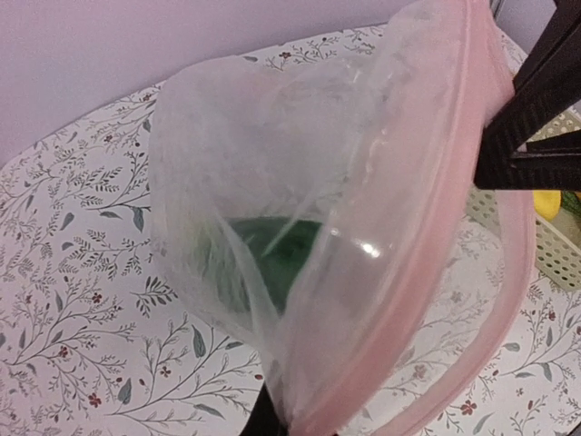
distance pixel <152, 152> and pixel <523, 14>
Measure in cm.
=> 78.9 centimeters
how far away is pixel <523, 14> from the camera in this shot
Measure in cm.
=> 44.4 centimeters
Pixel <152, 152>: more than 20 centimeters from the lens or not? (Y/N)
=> Y
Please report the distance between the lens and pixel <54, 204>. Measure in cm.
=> 38.3 centimeters
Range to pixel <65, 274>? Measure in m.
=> 0.336 meters
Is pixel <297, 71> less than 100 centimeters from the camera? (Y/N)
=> Y
